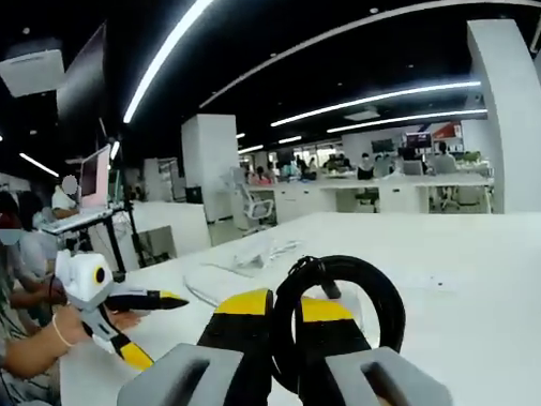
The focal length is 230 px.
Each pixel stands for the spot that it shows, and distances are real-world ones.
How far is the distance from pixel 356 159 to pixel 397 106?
63.44 inches

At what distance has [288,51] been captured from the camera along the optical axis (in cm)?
265.2

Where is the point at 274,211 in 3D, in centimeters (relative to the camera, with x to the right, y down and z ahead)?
(6.4, 12.9, 342.7)

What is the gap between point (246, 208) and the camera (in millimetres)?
3419

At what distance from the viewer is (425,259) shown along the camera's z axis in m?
0.43

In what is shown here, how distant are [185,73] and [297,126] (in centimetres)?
289.7

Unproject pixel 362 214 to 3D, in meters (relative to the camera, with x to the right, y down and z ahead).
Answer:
(0.422, 0.056, 0.983)

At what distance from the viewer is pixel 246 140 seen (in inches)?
213.01

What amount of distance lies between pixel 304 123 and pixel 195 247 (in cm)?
401.4

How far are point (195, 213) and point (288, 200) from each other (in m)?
1.35

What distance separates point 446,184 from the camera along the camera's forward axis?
1.81 metres

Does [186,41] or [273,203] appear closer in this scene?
[186,41]

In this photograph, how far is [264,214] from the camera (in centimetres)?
338.5

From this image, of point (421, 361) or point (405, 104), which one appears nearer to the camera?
point (421, 361)

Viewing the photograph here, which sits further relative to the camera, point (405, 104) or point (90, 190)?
point (405, 104)

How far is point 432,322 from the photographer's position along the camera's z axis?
0.23 meters

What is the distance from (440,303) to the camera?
0.864 feet

